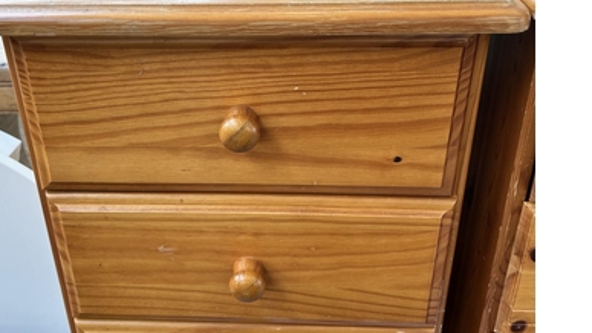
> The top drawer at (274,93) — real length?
Roughly 15.7 in.
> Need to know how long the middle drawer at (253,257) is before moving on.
Roughly 15.3 in.
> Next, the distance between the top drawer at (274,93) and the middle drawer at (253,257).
Roughly 7.2 in.
